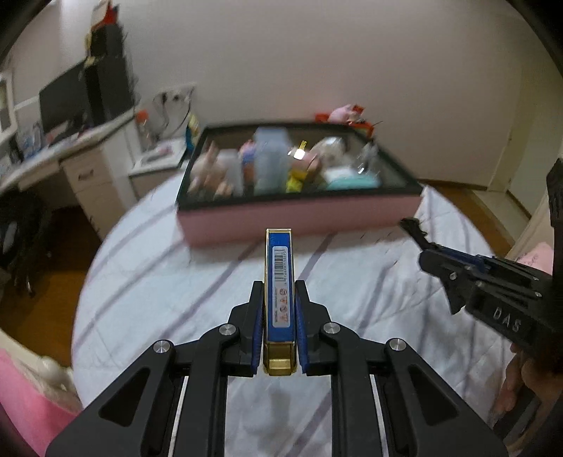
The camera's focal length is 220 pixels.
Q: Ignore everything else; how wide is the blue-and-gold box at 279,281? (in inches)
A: about 0.6 inches
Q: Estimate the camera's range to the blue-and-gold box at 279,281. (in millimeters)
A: about 108 millimeters
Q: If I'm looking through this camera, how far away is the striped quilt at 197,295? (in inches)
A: about 6.8 inches
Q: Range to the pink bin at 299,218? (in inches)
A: about 8.4 inches
